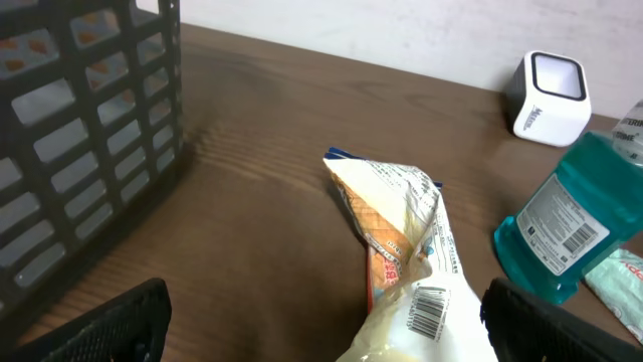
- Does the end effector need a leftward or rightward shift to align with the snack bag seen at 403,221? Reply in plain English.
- I'm going with right.
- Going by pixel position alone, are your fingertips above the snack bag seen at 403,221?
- No.
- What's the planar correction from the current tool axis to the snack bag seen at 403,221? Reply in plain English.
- It's 5.7 cm to the right and 5.7 cm down in the gripper's frame.
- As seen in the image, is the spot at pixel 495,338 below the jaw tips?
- Yes.
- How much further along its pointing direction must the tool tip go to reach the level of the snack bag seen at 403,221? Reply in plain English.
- I'd say 12.8 cm.
